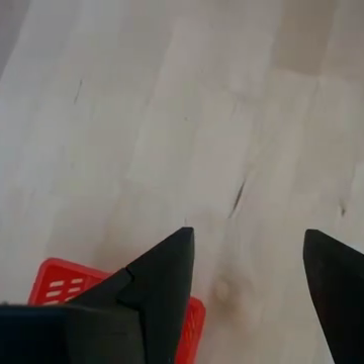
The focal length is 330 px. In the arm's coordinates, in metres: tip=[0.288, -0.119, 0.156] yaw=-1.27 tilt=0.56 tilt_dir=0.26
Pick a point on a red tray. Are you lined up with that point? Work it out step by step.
Red tray: at (68, 286)
Spot straight below the gripper: (225, 249)
Offset right in the picture ~ -0.116 m
Offset up in the picture ~ -0.026 m
Picture right, in the arm's axes = (cos(yaw), sin(yaw)) = (cos(-1.27), sin(-1.27)) = (0.296, -0.955)
Picture up, in the arm's axes = (-sin(yaw), cos(yaw)) = (0.955, 0.296)
Move = offset right * picture right + offset up * picture up = -0.116 * (0.296, -0.955) + (-0.026) * (0.955, 0.296) = (-0.059, 0.103) m
Target = tip + move = (0.288, -0.119) + (-0.059, 0.103) = (0.229, -0.016) m
Length of the move = sqrt((-0.059)**2 + 0.103**2) = 0.119 m
Lined up (within 0.02 m)? 0.119 >= 0.02, so no
